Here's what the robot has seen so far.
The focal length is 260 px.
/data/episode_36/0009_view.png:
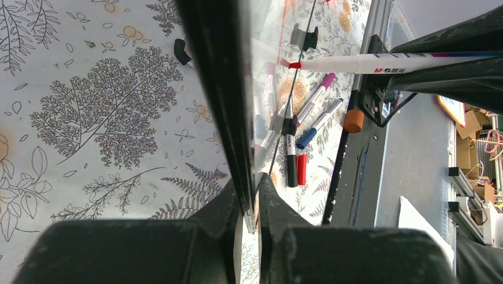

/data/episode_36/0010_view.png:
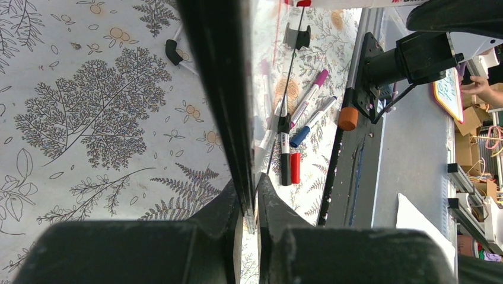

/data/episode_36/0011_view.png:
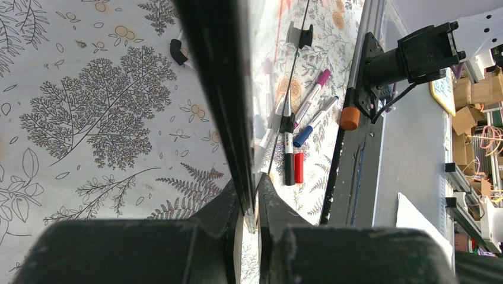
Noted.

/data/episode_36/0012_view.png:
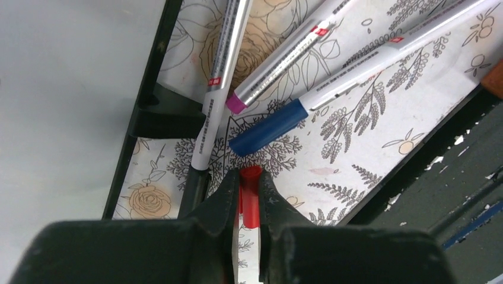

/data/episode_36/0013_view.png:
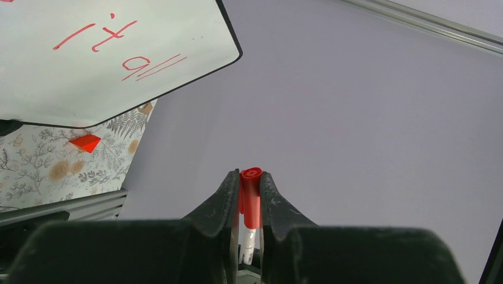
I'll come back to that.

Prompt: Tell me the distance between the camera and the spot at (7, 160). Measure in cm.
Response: roughly 35.4 centimetres

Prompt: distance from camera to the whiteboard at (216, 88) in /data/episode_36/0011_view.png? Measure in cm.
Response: roughly 4.9 centimetres

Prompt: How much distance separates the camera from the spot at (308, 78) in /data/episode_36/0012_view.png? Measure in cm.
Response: roughly 12.5 centimetres

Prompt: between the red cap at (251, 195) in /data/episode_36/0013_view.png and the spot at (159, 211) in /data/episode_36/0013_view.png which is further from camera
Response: the spot at (159, 211) in /data/episode_36/0013_view.png

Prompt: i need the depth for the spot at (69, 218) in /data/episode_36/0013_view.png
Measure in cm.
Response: roughly 52.1 centimetres

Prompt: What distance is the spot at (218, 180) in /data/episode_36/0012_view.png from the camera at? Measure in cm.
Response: roughly 15.3 centimetres

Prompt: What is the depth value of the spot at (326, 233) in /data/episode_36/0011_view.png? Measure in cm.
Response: roughly 3.3 centimetres

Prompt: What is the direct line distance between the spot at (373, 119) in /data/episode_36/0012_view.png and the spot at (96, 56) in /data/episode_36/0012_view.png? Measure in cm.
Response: roughly 12.9 centimetres

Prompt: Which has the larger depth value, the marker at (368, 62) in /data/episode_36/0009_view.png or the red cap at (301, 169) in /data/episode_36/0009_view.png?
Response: the red cap

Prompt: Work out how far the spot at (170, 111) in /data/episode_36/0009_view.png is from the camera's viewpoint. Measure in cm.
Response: roughly 24.6 centimetres

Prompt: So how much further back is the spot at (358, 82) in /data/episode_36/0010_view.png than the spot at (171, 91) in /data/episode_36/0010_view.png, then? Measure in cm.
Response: roughly 22.0 centimetres

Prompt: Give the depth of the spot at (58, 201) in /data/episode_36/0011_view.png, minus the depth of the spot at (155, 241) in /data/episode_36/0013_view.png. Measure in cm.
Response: 15.0 centimetres

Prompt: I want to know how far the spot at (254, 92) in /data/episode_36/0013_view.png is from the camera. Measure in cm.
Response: roughly 71.6 centimetres

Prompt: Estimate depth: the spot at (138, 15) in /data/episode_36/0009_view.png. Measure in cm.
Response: roughly 23.8 centimetres

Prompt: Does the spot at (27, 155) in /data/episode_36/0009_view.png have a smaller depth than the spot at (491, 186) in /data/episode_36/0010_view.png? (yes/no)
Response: yes

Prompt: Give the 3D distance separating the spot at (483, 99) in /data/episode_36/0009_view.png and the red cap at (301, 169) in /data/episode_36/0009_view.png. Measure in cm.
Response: roughly 22.1 centimetres

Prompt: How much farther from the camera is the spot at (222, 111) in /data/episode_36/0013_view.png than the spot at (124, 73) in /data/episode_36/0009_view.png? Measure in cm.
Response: 49.6 centimetres

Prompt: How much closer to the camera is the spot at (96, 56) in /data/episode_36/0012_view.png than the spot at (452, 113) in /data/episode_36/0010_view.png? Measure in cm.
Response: 74.9 centimetres

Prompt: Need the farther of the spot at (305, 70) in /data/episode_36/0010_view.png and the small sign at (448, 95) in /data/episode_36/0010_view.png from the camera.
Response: the small sign at (448, 95) in /data/episode_36/0010_view.png

